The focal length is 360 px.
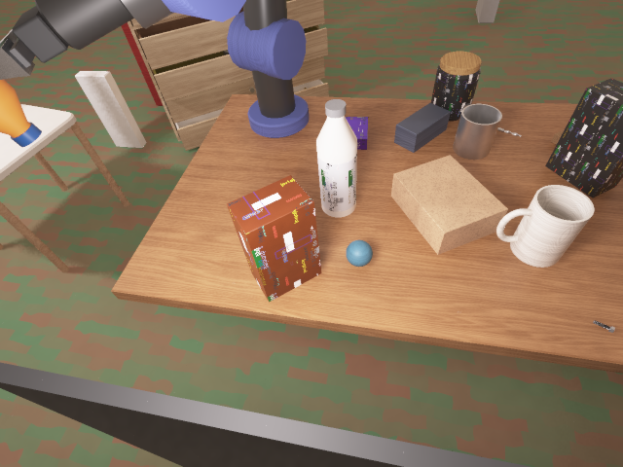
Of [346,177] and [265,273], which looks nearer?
[265,273]

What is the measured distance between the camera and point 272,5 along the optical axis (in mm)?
665

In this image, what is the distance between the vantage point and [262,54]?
0.699 metres

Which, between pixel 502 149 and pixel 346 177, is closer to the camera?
pixel 346 177

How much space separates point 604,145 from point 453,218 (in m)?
0.282

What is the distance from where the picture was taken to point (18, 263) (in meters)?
1.505

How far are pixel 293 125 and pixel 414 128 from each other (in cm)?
26.3

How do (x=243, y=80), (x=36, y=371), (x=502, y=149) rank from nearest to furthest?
(x=36, y=371), (x=502, y=149), (x=243, y=80)

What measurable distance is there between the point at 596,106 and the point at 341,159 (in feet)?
1.369

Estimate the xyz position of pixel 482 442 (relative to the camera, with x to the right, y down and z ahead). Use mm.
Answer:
(454, 555, 970)

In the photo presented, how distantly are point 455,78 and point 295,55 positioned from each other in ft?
1.081

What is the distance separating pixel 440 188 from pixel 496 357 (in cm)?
75.4

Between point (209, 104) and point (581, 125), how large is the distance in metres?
1.604

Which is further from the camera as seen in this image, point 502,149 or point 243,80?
point 243,80

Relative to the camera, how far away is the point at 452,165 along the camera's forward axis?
0.647m

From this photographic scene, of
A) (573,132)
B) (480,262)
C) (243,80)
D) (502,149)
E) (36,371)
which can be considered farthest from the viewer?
(243,80)

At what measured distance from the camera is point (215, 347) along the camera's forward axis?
47.23 inches

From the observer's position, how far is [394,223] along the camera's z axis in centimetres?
64.5

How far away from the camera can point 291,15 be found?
165.7 centimetres

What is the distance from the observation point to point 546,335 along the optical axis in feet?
1.629

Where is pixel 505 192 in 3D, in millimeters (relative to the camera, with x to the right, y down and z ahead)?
(358, -76, 672)

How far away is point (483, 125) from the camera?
0.676 metres

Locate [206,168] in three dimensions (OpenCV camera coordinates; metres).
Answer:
(-0.225, -0.139, 0.786)
